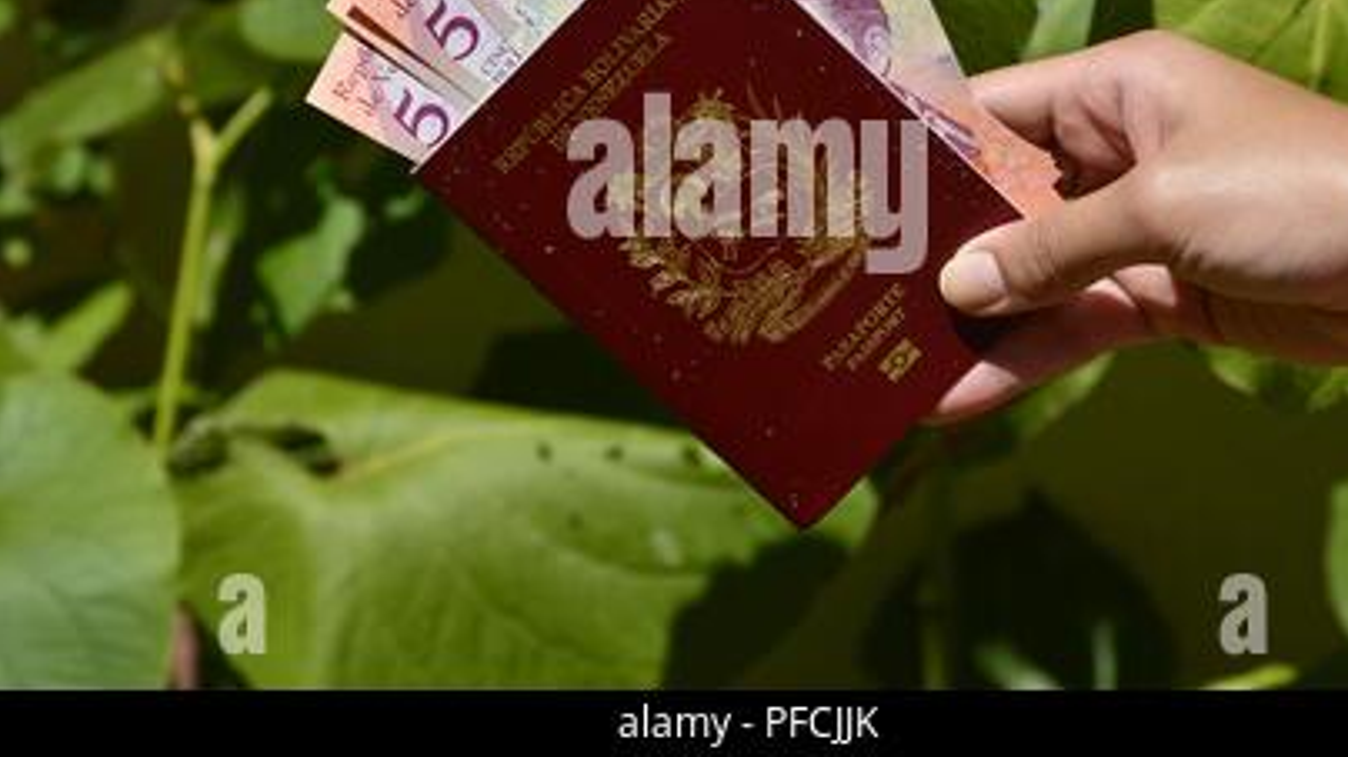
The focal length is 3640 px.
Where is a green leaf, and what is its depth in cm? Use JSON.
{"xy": [488, 548], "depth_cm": 104.2}
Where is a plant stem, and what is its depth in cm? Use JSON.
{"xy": [191, 255], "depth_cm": 115.1}
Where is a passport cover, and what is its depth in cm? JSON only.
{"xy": [712, 295], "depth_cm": 85.1}
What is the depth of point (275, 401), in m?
1.133
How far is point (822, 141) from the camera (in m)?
0.847
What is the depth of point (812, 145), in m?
0.847
